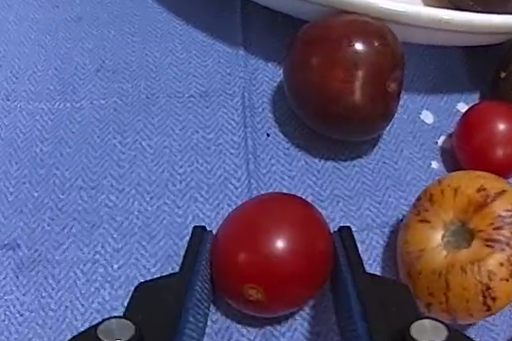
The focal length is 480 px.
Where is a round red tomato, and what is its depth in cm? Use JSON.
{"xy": [270, 256], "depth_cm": 10.3}
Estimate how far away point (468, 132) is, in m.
0.144
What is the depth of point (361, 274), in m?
0.097
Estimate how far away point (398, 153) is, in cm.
15.8
